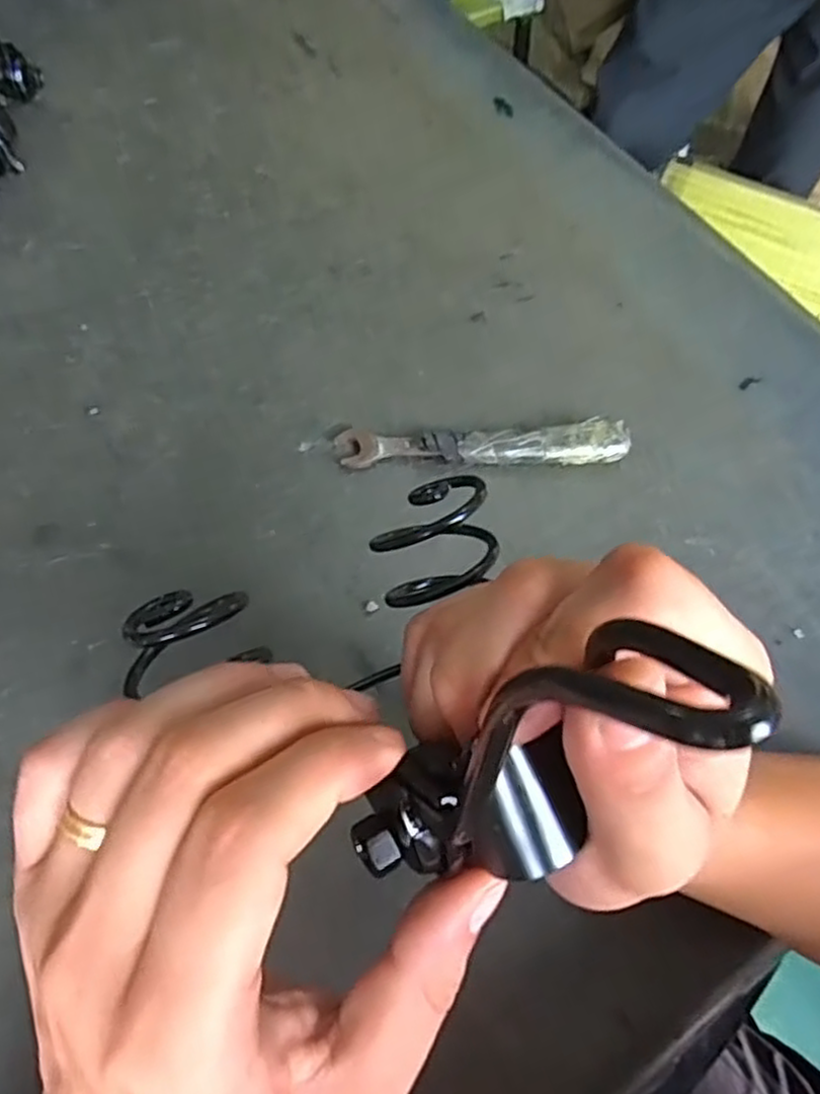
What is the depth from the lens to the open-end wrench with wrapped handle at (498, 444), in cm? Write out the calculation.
Edge pixels: (334, 453), (630, 440)
Physical size across the view ≈ 17.4 cm
Size in pixels = √((630 - 334)² + (453 - 440)²) = 296 px
Focal length ≈ 730 px
Depth = focal length × physical size / size in pixels = 730 × 17.4 / 296 = 42.9 cm
